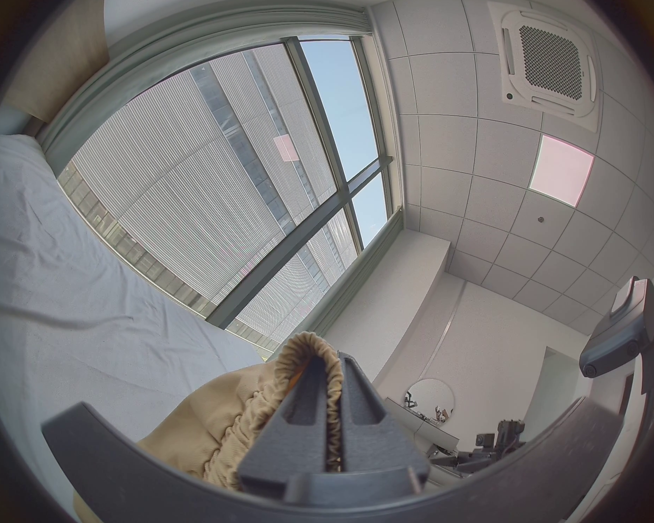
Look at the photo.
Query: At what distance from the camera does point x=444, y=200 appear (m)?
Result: 1.951 meters, roughly.
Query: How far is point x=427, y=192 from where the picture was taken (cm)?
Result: 204.5 centimeters from the camera.
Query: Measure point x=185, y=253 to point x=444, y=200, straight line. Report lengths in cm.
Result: Estimated: 264.3 centimeters.
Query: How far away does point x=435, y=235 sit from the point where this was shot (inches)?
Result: Depth: 97.1 inches.
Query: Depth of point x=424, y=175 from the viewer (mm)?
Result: Approximately 1904 millimeters.
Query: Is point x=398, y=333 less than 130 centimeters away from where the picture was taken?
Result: No
